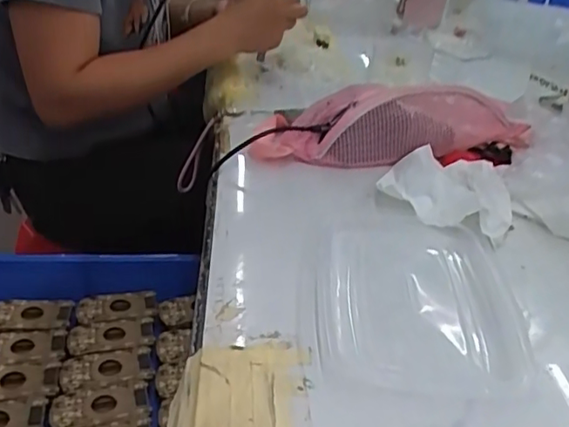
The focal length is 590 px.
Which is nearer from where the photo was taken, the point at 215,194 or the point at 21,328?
the point at 215,194

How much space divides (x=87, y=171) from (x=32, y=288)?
200mm

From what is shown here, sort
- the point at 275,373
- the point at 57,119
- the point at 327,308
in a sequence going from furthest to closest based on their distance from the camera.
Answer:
the point at 57,119 → the point at 327,308 → the point at 275,373

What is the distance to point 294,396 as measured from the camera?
37.7cm

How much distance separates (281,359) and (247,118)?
434 millimetres

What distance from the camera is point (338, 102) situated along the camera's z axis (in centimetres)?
63.5

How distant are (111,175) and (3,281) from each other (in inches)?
7.97

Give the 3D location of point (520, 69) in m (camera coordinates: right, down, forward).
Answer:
(0.463, -0.283, 1.149)

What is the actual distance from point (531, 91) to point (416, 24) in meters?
0.41

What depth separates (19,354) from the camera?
65.0 centimetres

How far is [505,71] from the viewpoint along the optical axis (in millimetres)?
1145

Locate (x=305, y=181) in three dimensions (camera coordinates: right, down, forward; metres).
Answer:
(0.023, -0.035, 0.638)

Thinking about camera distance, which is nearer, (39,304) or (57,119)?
(39,304)

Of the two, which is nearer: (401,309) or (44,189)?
(401,309)

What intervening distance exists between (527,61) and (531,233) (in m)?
0.68

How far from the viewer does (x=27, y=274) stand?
717 millimetres

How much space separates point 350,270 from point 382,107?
234mm

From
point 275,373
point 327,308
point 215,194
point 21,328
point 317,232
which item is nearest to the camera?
point 275,373

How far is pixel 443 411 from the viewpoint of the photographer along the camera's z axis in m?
0.37

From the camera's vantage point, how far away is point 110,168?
2.765ft

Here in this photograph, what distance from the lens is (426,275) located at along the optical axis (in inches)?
19.25

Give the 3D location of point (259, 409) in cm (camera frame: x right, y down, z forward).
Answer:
(-1.6, 12.0, 36.0)

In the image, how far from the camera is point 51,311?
0.71 m
